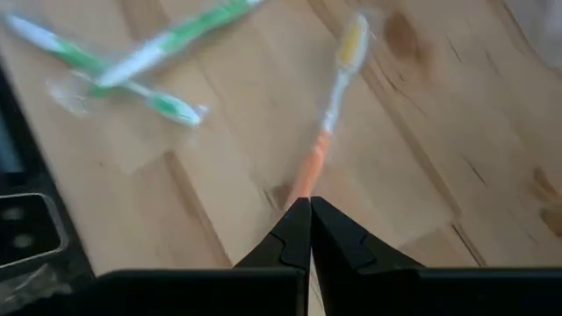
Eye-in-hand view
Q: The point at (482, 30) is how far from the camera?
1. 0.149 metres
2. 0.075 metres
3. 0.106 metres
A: 1.
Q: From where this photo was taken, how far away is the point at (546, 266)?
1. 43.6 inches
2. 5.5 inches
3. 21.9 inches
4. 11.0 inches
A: 2.
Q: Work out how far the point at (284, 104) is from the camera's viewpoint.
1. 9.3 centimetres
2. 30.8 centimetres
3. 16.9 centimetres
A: 3.
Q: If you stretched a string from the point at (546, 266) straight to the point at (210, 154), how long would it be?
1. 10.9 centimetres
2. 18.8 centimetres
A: 2.
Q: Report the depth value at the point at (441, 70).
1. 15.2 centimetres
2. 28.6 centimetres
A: 1.
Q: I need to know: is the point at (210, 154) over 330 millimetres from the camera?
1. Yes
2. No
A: 2.
